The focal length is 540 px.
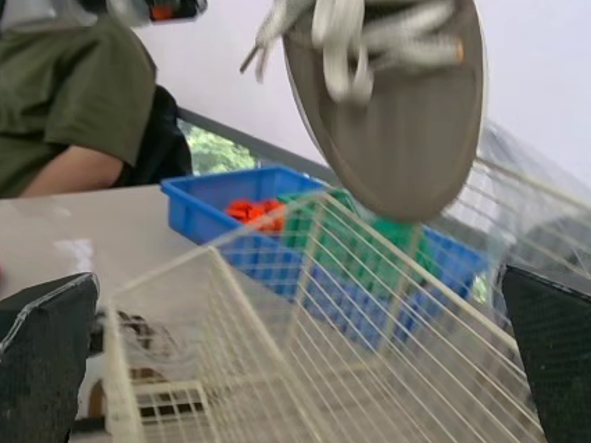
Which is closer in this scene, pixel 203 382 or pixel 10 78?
pixel 203 382

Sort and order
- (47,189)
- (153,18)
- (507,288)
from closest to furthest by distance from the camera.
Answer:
(507,288) → (153,18) → (47,189)

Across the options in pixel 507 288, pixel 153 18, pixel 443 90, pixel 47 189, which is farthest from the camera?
pixel 47 189

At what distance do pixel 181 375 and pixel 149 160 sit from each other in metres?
0.589

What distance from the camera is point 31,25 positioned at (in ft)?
0.986

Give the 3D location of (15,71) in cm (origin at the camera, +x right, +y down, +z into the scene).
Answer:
(-47.2, -25.3, 88.2)

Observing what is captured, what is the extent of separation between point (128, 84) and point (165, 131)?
3.86 inches

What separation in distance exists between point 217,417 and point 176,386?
0.036 meters

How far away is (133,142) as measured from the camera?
887 millimetres

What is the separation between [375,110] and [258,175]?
566mm

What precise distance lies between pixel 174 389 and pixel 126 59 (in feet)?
2.202

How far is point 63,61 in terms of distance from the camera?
876 mm

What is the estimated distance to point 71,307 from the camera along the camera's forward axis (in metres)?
0.087

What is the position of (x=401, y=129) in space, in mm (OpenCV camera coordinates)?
(41, -36, 218)

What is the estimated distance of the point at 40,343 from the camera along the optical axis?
7.5 cm

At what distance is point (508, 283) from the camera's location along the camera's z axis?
0.343ft

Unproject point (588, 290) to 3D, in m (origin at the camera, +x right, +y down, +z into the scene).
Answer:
(0.043, 0.010, 0.083)

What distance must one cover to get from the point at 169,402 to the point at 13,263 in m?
0.262

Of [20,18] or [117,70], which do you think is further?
[117,70]

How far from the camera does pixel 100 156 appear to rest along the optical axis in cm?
86.1

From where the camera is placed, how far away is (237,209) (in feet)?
2.242

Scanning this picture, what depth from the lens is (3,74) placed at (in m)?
0.889
